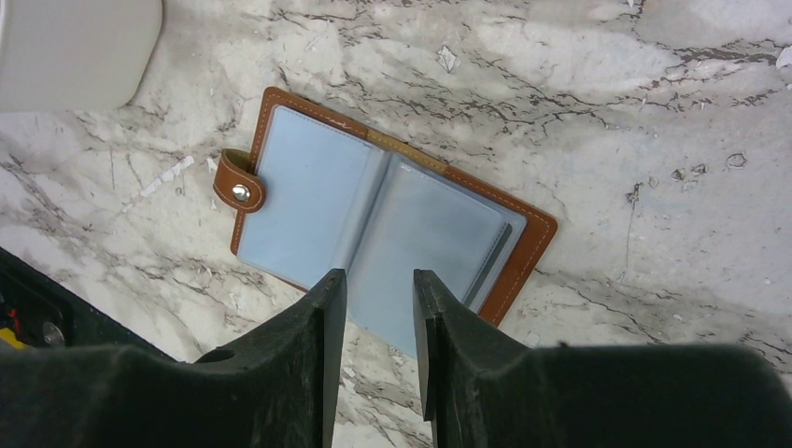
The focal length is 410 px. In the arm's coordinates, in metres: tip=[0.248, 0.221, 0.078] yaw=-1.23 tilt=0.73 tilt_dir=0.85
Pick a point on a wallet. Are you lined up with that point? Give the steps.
Wallet: at (347, 201)
Going straight down, the gripper lands at: (426, 239)
Offset right in the image: about -0.043 m
Offset up in the image: about 0.015 m
Image right, in the arm's axes = (cos(yaw), sin(yaw)) = (cos(-1.23), sin(-1.23)) = (0.334, -0.942)
Image up, in the arm's axes = (-sin(yaw), cos(yaw)) = (0.942, 0.334)
Move = offset right * image right + offset up * image up = -0.043 * (0.334, -0.942) + 0.015 * (0.942, 0.334) = (0.000, 0.046) m
Goal = tip + move = (0.248, 0.221) + (0.000, 0.046) = (0.248, 0.267) m
Length of the move = sqrt(0.000^2 + 0.046^2) = 0.046 m
Lined up (within 0.02 m)? 0.046 >= 0.02, so no
